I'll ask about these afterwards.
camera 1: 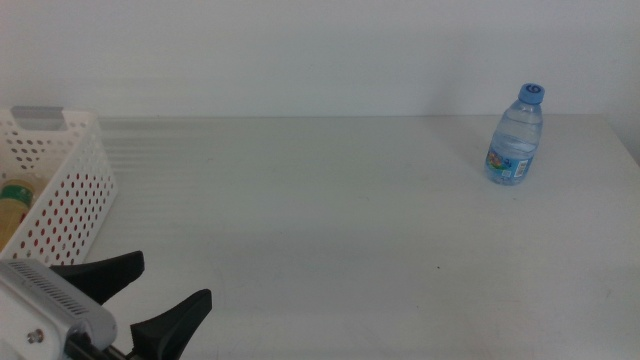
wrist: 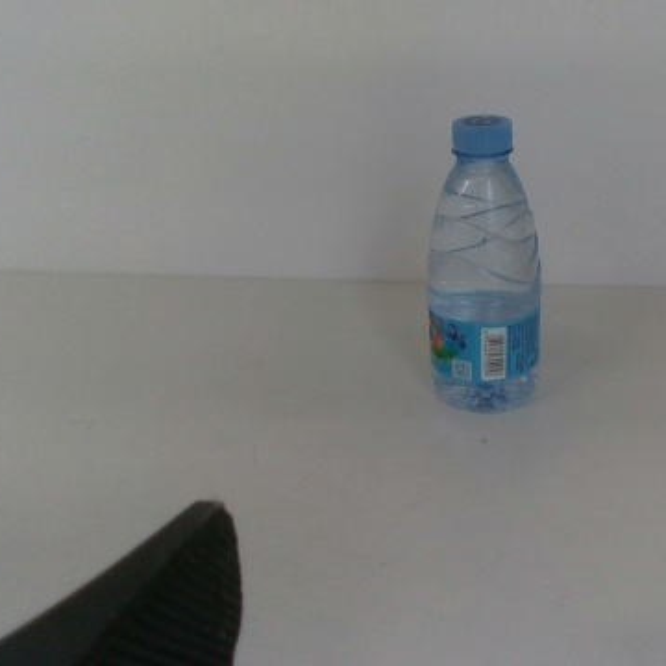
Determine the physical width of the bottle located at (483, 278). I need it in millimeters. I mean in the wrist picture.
Maybe 62 mm.
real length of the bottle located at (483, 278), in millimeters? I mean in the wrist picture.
Around 167 mm long.
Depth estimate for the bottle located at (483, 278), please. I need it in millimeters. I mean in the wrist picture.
Estimated at 456 mm.
